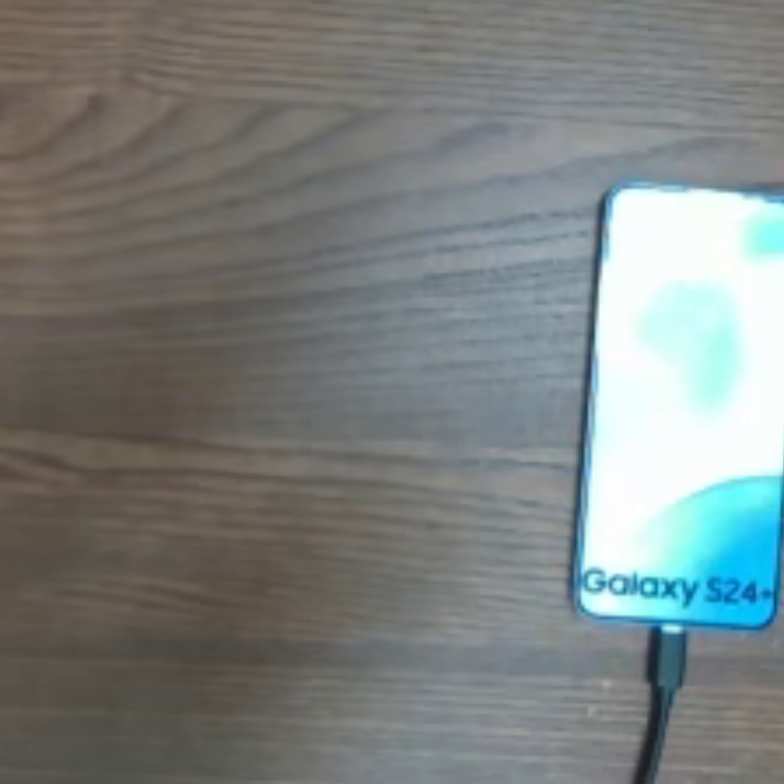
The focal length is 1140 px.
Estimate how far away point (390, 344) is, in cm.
41.3
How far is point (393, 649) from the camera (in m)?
0.410
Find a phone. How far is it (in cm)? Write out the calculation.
Position in the image: (698, 267)
Edge pixels: (674, 625), (709, 189)
Apparent size = √((709 − 674)² + (625 − 189)²) = 437 px
Physical size ≈ 15.8 cm
Distance from the camera = focal length × physical size ÷ apparent size = 1140 × 15.8 ÷ 437 = 41.2 cm
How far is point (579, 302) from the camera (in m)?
0.418
